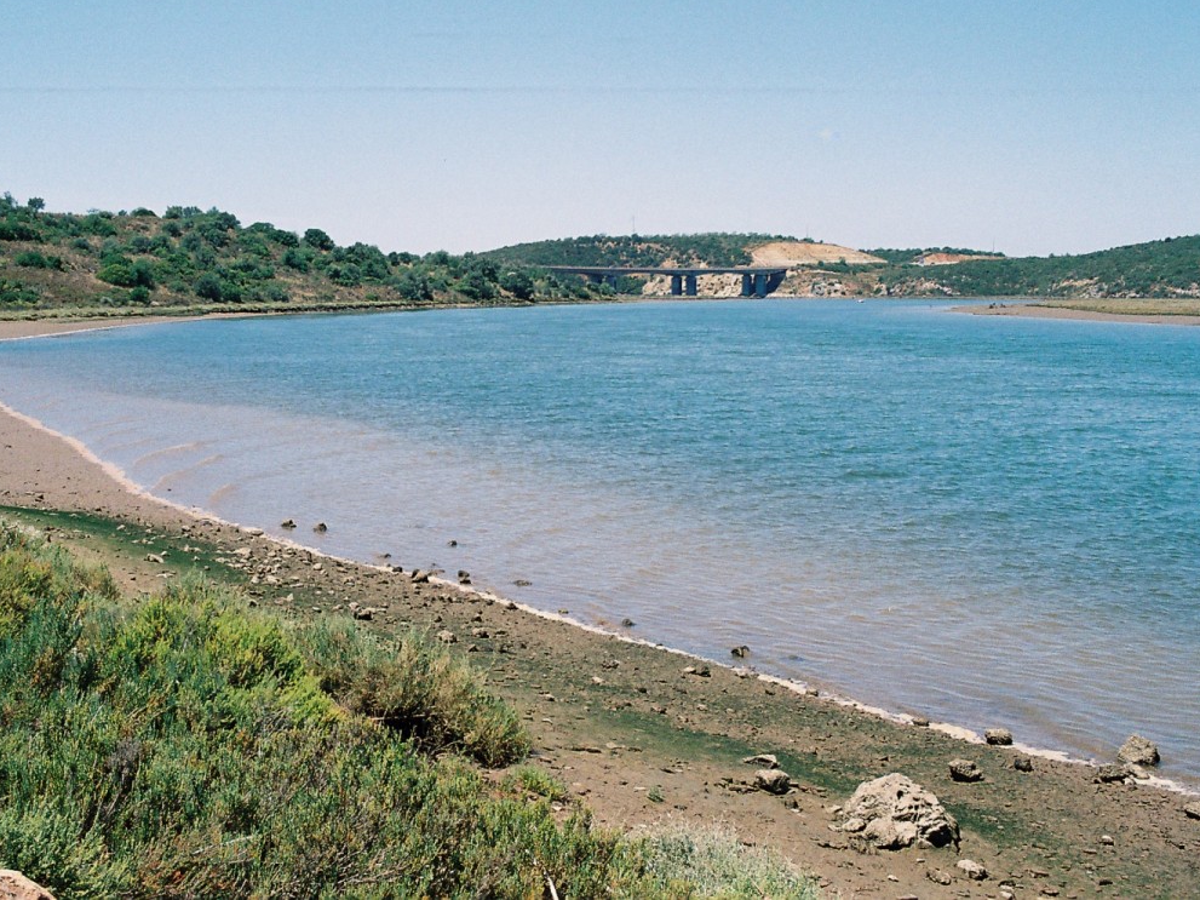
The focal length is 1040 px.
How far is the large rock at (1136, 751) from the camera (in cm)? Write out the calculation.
Edges: (1116, 756), (1160, 756)
Actual span ≈ 34.3 cm
Apparent span = 1160 − 1116 = 44 px
Depth = focal length × actual span / apparent span = 1040 × 34.3 / 44 = 810.7 cm
